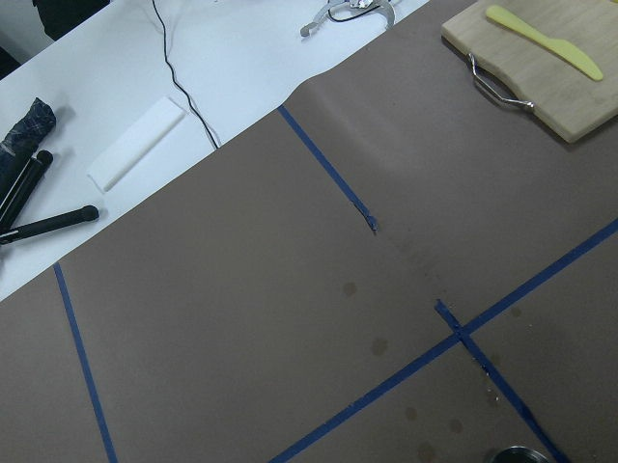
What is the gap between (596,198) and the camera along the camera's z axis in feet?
1.550

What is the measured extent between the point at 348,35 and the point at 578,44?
39.8 centimetres

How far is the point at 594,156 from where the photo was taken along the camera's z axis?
490mm

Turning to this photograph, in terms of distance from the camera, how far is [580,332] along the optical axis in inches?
16.84

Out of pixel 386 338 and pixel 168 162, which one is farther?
pixel 168 162

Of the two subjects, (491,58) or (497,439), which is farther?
(491,58)

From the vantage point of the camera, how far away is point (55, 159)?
0.905m

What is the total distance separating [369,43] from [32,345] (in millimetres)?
632

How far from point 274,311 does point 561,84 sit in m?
0.424

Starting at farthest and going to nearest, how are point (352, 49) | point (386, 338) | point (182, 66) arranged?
point (182, 66) > point (352, 49) > point (386, 338)

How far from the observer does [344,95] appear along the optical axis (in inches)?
24.56

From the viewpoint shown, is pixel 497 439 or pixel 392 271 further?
pixel 392 271

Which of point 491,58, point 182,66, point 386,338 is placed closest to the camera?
point 386,338

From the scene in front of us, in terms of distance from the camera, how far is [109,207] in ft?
2.660

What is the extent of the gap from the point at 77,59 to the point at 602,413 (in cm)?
115.5

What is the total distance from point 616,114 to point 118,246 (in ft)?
2.118

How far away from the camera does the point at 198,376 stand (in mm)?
523

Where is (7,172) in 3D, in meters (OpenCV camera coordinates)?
(-0.572, -0.117, 0.846)

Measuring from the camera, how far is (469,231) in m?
0.498

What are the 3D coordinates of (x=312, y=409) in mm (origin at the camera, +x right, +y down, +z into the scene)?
(3, 184, 471)

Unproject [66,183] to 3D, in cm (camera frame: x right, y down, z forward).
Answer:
(-47.1, -9.7, 86.8)

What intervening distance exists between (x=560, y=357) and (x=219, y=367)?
0.357 m

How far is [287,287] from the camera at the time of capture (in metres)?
0.535
